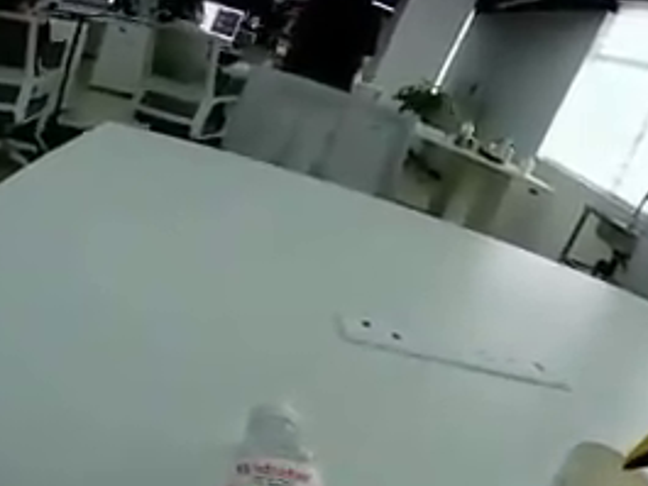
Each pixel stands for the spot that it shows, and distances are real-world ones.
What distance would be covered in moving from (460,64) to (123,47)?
4079mm

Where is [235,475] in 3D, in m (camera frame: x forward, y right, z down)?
(0.232, -0.047, 0.110)

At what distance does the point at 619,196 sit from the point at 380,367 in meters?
3.577

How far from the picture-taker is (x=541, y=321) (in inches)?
29.04

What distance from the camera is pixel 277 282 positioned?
1.853 feet

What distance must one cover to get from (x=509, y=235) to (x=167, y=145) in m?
3.051

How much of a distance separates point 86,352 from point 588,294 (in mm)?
1003

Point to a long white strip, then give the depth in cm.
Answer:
(448,348), 54.8 cm

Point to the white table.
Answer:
[20,348]

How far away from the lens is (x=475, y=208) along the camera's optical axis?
375.9 centimetres

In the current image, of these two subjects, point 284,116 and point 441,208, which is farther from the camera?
point 441,208

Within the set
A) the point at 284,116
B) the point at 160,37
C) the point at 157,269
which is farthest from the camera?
the point at 160,37

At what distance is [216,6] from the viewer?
3118 millimetres

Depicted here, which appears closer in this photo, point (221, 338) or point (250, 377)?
point (250, 377)

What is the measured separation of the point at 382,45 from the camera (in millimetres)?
5702

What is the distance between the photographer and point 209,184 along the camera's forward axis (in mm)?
801

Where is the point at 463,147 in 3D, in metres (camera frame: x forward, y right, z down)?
(3.432, 0.929, -0.676)

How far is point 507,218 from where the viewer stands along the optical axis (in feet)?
11.407

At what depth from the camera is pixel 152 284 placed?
1.552 ft
